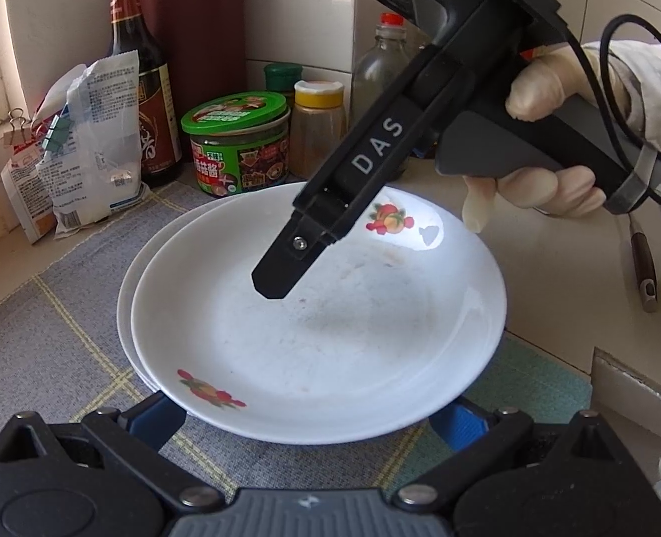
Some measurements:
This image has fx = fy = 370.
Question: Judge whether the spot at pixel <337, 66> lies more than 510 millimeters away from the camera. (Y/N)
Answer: N

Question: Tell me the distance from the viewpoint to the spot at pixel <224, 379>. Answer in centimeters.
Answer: Relative to the camera, the spot at pixel <224, 379> sits at a depth of 14.6 centimeters.

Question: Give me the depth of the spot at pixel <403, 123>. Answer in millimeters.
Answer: From the viewpoint of this photo, the spot at pixel <403, 123> is 107 millimeters away.

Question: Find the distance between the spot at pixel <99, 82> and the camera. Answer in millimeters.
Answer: The spot at pixel <99, 82> sits 251 millimeters from the camera.

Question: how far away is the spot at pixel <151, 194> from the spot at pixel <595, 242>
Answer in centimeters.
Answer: The spot at pixel <595, 242> and the spot at pixel <151, 194> are 47.4 centimeters apart.

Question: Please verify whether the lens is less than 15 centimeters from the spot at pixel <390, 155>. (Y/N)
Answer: Y

